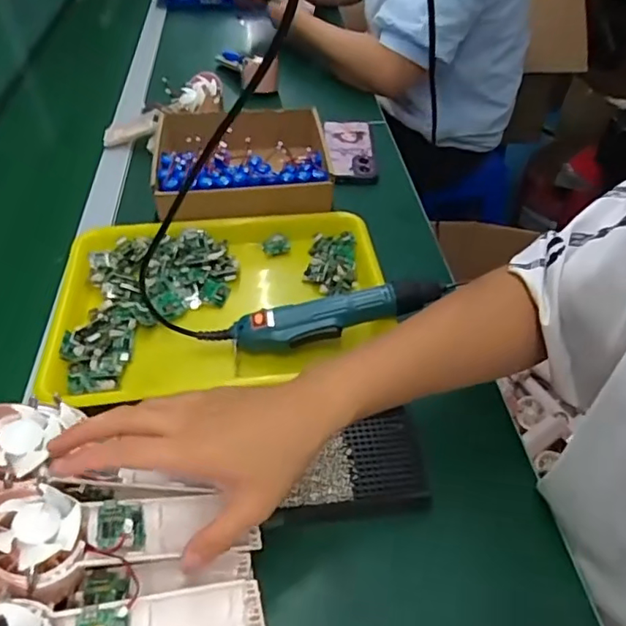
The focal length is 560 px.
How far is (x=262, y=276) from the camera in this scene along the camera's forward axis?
0.652 meters

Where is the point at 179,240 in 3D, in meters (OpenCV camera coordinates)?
(-0.151, -0.082, 0.625)

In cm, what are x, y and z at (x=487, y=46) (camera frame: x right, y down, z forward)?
(32.5, -49.6, 101.8)

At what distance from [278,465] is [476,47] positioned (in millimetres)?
919

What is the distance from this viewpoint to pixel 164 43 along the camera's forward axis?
4.023ft

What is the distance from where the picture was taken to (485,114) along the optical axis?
1.118m

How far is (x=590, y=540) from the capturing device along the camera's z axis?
0.389 metres

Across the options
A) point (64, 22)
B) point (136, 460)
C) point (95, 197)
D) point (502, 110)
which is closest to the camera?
point (136, 460)

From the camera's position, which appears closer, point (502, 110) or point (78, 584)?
point (78, 584)

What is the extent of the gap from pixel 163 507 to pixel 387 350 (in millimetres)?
194

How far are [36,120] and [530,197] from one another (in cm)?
141.5

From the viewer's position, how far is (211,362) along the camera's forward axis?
56.4 cm

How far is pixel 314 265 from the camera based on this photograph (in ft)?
2.055

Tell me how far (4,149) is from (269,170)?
1.109 m

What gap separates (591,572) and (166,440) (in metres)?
0.310

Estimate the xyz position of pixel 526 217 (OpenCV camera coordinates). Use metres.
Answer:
(0.656, -0.295, 1.703)

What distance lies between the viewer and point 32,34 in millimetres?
1361

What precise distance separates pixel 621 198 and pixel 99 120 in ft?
4.889

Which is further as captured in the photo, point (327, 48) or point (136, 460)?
point (327, 48)

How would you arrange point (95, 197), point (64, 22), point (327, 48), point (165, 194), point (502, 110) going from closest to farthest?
point (165, 194), point (95, 197), point (327, 48), point (502, 110), point (64, 22)

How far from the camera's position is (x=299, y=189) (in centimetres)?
65.4

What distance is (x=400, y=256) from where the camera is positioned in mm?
774

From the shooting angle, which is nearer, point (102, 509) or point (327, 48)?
point (102, 509)
